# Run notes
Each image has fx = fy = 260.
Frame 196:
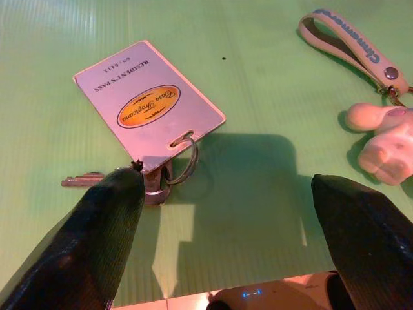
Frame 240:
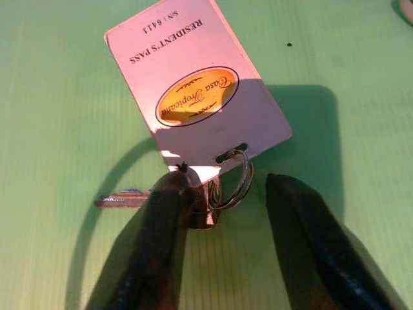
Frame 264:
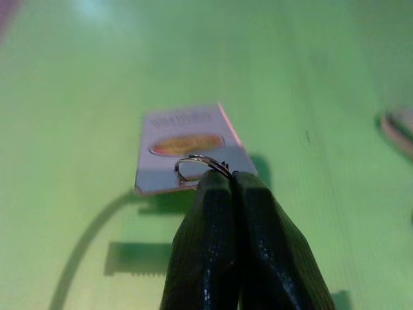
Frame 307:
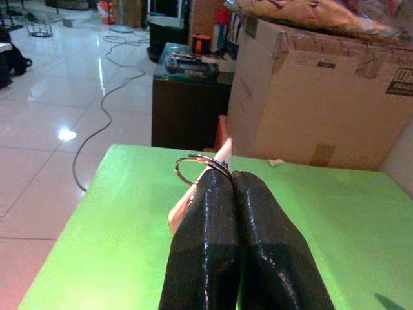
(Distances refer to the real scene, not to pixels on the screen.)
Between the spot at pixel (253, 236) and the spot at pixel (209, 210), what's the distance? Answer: distance from the spot at pixel (253, 236) to the spot at pixel (209, 210) is roughly 1.2 cm
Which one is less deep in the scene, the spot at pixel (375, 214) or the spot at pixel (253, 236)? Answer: Of the spot at pixel (375, 214) and the spot at pixel (253, 236), the camera is closer to the spot at pixel (253, 236).
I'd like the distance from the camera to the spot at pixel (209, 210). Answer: The image puts the spot at pixel (209, 210) at a depth of 6.6 cm.
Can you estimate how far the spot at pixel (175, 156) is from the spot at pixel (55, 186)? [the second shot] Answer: distance from the spot at pixel (55, 186) to the spot at pixel (175, 156) is roughly 5.9 cm
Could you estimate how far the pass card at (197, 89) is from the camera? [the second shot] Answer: The depth of the pass card at (197, 89) is 11.1 cm.
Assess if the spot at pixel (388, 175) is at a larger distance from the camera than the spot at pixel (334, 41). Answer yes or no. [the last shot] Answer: yes
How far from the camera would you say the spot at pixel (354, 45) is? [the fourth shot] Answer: The camera is separated from the spot at pixel (354, 45) by 44.7 cm.
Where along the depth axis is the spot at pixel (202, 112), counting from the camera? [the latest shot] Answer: The spot at pixel (202, 112) is at a depth of 89.6 cm.
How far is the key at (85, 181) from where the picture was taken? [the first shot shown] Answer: From the lens, the key at (85, 181) is about 12.1 cm away.
